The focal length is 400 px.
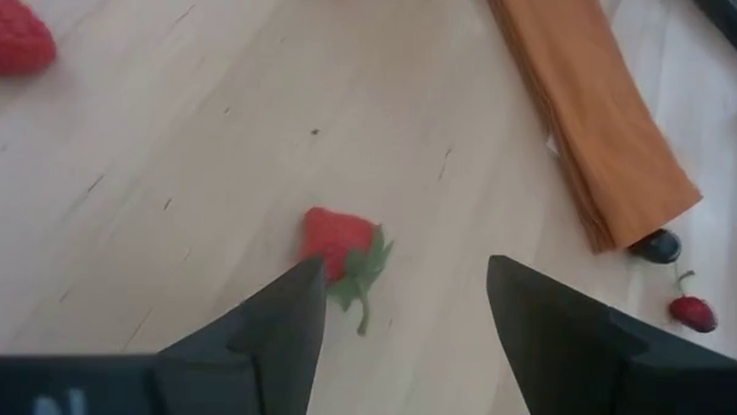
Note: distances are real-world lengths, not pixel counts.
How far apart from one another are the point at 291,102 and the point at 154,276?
3.58 inches

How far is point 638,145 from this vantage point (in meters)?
0.271

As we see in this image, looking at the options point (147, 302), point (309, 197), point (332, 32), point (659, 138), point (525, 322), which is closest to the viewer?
point (525, 322)

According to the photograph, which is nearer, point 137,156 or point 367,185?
point 137,156

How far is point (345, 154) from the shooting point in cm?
18.2

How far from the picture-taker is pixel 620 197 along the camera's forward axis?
0.800 feet

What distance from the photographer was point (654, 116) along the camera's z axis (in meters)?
0.315

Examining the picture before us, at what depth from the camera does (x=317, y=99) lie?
0.182 metres

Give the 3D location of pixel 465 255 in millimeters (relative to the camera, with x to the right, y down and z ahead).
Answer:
(50, 24, 202)

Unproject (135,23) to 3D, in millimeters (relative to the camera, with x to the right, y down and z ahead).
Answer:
(-92, -72, 153)

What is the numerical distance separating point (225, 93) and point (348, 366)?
0.124m

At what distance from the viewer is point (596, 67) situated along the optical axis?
277mm

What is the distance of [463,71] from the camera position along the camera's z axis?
0.229 m

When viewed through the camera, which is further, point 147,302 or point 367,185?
point 367,185

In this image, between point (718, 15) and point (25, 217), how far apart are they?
0.582m

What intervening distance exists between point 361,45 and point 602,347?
0.179 m

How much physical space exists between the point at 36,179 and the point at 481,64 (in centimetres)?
22.2

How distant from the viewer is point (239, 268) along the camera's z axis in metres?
0.151

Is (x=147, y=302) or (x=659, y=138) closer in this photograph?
(x=147, y=302)

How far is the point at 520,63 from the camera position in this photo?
25.4 cm

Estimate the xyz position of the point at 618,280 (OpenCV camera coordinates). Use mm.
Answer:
(161, 47, 254)

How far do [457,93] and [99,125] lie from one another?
172mm

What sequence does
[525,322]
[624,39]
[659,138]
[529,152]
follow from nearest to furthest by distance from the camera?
1. [525,322]
2. [529,152]
3. [659,138]
4. [624,39]
